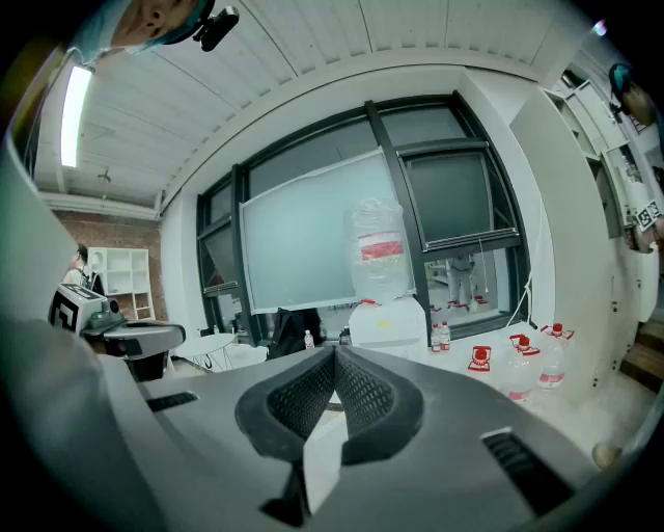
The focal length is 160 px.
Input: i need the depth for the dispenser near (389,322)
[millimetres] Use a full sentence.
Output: Along the camera's viewing axis, the dispenser near (389,322) is 623 mm out.
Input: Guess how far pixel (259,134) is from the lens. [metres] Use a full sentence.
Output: From the lens, pixel (259,134) is about 1.455 m away.
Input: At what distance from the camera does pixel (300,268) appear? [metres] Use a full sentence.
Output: From where the picture was taken, pixel (300,268) is about 1.580 m away.
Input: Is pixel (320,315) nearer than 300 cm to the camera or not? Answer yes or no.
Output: yes
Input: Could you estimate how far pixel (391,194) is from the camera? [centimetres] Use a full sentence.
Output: The distance from the camera to pixel (391,194) is 127.7 cm.
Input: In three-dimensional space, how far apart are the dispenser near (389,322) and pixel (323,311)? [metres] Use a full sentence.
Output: The segment joining the dispenser near (389,322) and pixel (323,311) has a length of 1.084 m.
